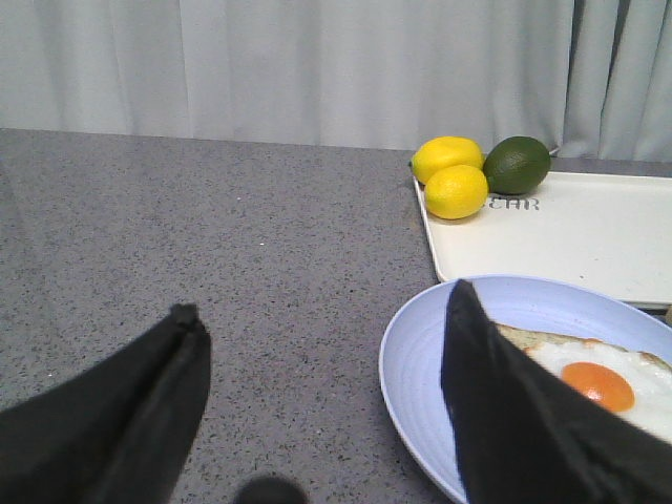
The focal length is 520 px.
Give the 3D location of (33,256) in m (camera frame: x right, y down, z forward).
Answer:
(-0.272, 0.023, 0.468)

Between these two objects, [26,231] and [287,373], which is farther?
[26,231]

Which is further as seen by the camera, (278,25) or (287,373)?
(278,25)

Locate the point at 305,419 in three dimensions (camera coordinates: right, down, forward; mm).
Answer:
(-20, 118, 326)

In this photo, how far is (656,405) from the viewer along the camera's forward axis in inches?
12.00

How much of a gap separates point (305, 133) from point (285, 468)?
51.0 cm

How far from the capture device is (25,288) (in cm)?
42.9

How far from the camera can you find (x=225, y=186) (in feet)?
2.000

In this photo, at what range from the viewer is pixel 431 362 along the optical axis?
1.201ft

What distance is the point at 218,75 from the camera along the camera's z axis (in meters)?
0.685

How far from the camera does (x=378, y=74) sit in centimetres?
68.3

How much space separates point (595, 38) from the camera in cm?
65.7

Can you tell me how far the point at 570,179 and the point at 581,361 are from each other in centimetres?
37.8

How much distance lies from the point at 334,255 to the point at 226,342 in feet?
0.478

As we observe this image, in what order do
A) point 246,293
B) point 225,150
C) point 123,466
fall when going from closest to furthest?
point 123,466 → point 246,293 → point 225,150

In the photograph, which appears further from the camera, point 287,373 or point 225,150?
point 225,150

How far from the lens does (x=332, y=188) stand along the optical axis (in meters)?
0.614

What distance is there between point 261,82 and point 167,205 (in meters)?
0.228

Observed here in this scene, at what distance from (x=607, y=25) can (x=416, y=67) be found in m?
0.239

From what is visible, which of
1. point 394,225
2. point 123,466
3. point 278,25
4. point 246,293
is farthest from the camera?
point 278,25

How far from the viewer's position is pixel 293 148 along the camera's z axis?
0.722 m

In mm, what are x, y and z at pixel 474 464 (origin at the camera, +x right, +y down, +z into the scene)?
(26, 43, 97)

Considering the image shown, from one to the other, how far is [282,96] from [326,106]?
6.0 cm
